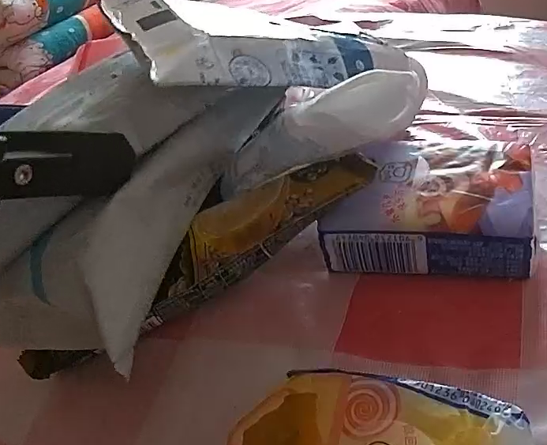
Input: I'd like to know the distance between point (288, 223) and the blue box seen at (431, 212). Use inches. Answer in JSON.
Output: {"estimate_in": 1.9}
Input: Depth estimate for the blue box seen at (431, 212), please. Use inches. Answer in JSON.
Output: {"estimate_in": 6.2}
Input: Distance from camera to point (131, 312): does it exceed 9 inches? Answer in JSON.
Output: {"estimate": false}
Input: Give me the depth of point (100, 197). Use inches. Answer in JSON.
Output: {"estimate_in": 5.7}
